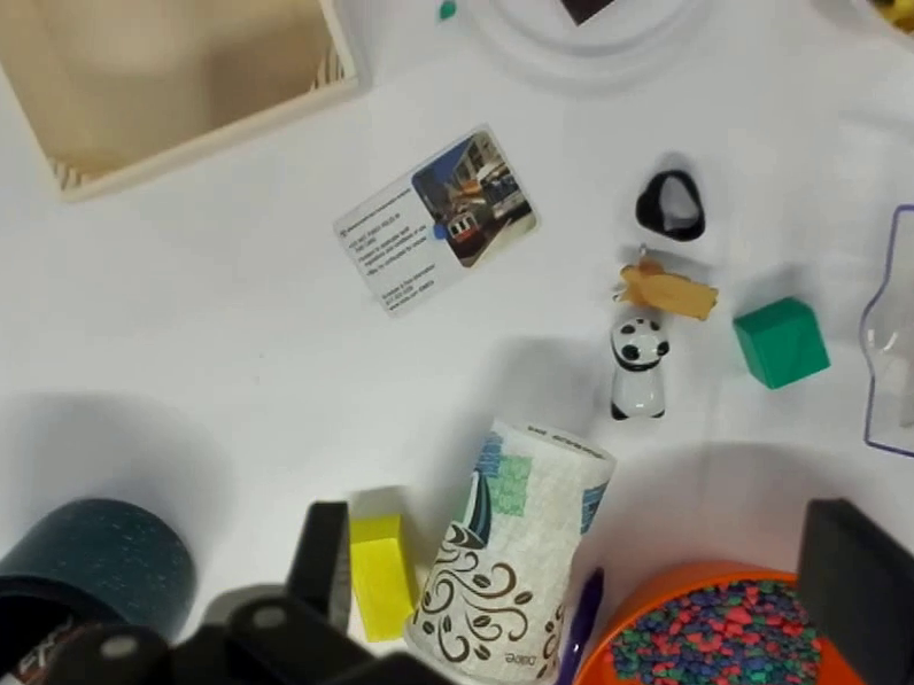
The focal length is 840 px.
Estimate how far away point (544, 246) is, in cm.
40.3
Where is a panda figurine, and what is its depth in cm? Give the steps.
Pixel: (637, 340)
Edges: (639, 417), (641, 317)
Apparent size = √((641 − 639)² + (417 − 317)²) = 100 px
Actual size ≈ 5.0 cm
Distance = focal length × actual size / apparent size = 840 × 5.0 / 100 = 42.0 cm
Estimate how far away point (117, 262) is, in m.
0.411
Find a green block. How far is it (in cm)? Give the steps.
Pixel: (780, 336)
Edges: (767, 305), (797, 380)
Apparent size = √((797 − 767)² + (380 − 305)²) = 81 px
Actual size ≈ 3.8 cm
Distance = focal length × actual size / apparent size = 840 × 3.8 / 81 = 39.4 cm
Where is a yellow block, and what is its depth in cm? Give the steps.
Pixel: (377, 549)
Edges: (370, 519), (391, 638)
Apparent size = √((391 − 370)² + (638 − 519)²) = 121 px
Actual size ≈ 6.5 cm
Distance = focal length × actual size / apparent size = 840 × 6.5 / 121 = 45.1 cm
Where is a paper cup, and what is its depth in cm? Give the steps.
Pixel: (485, 627)
Edges: (447, 532), (568, 572)
Apparent size = √((568 − 447)² + (572 − 532)²) = 127 px
Actual size ≈ 5.9 cm
Distance = focal length × actual size / apparent size = 840 × 5.9 / 127 = 39.0 cm
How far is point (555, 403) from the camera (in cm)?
43.2
